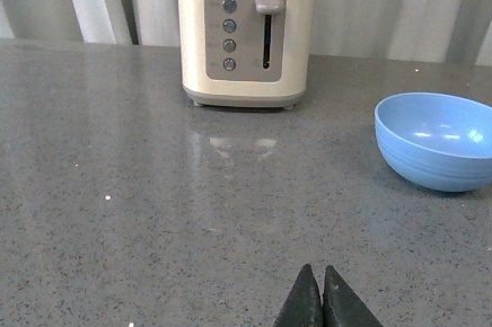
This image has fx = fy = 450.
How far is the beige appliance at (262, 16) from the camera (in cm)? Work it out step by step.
Real size ~ 14.1 cm
Edges: (179, 15), (310, 18)
Size in pixels = sqrt((310 - 179)**2 + (18 - 15)**2) = 131 px
Distance = focal length * real size / size in pixels = 450 * 14.1 / 131 = 48.4 cm
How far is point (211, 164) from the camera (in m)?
0.439
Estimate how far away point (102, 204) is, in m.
0.375
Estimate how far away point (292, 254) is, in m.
0.334
